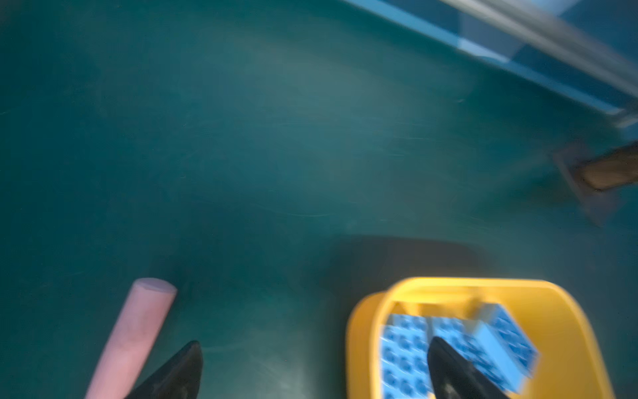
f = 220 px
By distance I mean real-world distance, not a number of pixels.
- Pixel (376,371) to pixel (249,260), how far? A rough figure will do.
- Around 124 mm, point to point.
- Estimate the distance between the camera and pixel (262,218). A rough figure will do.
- Approximately 211 mm.
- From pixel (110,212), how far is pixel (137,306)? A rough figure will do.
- It's about 80 mm.
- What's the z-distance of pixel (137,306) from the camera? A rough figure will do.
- About 144 mm from the camera.
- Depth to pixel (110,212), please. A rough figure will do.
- That's 176 mm.
